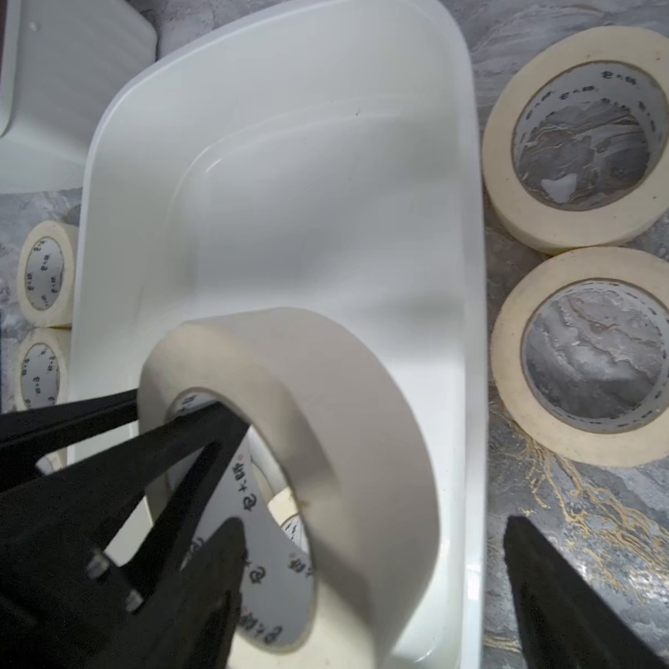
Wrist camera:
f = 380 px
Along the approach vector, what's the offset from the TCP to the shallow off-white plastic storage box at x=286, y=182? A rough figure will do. 30 centimeters
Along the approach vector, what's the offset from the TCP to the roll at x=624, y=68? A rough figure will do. 19 centimeters
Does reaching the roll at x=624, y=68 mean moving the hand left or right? Right
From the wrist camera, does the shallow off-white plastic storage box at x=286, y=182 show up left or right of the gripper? Left
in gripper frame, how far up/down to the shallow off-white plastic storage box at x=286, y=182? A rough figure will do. Up 5 centimeters
